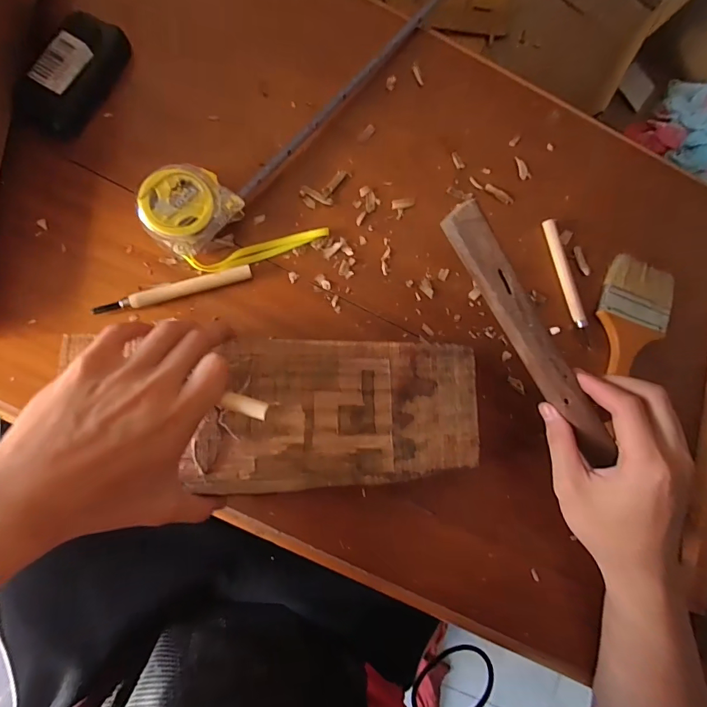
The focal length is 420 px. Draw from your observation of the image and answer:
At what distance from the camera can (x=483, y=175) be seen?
1.324ft

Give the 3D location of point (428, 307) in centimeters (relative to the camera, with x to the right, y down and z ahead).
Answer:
(6.8, -4.2, 37.9)

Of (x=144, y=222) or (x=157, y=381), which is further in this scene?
(x=144, y=222)

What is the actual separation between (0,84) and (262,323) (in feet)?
0.87

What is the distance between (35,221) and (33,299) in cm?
6.7

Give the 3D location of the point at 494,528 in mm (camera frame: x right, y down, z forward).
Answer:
(122, 151, 358)

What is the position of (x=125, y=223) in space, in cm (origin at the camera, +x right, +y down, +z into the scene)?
(-19.4, -11.1, 35.4)

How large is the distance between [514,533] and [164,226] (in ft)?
1.27

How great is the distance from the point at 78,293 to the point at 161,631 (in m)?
0.31

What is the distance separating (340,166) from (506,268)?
0.19 meters

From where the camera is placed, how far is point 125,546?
0.41 meters

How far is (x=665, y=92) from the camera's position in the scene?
1.931 feet

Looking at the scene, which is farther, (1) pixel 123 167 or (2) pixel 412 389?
(1) pixel 123 167

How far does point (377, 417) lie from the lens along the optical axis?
32.1cm

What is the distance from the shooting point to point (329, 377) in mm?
319

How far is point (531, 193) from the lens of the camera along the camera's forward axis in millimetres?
406

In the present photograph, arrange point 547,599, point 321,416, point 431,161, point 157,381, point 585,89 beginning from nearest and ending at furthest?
point 157,381 < point 321,416 < point 547,599 < point 431,161 < point 585,89

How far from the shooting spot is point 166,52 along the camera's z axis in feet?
1.24

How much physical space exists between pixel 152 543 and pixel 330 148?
0.42 metres

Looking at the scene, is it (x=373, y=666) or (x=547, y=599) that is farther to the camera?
(x=373, y=666)

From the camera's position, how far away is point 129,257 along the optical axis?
0.35 m

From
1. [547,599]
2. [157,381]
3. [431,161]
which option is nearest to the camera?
[157,381]

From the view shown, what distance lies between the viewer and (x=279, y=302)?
1.189 ft
